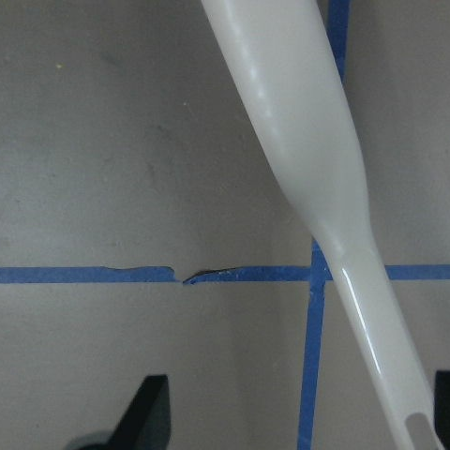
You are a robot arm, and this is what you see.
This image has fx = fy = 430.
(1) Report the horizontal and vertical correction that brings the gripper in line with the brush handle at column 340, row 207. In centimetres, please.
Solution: 1.8 cm to the right and 6.4 cm up
